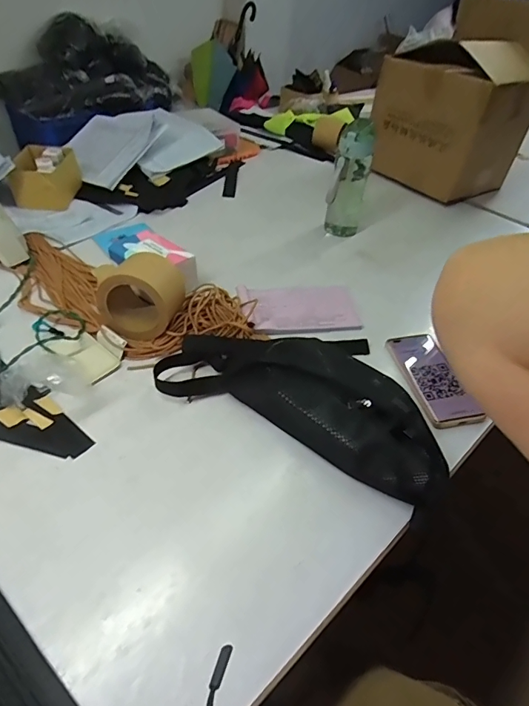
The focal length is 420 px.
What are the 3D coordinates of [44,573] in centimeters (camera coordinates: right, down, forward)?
(-20.9, 20.9, 39.8)

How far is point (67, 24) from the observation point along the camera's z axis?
6.044 feet

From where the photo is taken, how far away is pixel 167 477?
483 mm

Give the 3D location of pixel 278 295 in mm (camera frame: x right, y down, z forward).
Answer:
(24, -96, 702)

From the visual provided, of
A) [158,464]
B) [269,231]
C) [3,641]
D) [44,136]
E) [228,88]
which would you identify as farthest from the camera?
[228,88]

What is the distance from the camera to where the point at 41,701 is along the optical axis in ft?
1.078

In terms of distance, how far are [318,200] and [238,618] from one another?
2.718ft

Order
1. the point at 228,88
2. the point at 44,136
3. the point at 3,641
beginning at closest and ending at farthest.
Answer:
the point at 3,641 < the point at 44,136 < the point at 228,88

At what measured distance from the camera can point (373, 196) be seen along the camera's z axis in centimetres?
113.5

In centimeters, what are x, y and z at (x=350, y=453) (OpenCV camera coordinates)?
(9.7, 11.2, 47.0)

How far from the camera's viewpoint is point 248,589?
1.320 feet

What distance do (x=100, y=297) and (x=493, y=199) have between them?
1.070 meters

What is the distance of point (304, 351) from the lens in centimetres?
56.7

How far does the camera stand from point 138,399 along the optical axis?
0.552 meters

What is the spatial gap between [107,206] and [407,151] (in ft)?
2.432

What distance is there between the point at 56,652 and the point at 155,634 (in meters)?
0.081

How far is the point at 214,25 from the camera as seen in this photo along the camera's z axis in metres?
2.256

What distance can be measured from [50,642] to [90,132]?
1.102m

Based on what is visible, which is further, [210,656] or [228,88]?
[228,88]

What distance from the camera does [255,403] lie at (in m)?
0.535

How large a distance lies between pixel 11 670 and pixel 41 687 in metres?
0.029

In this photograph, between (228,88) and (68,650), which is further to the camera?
(228,88)

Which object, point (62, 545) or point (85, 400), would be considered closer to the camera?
point (62, 545)
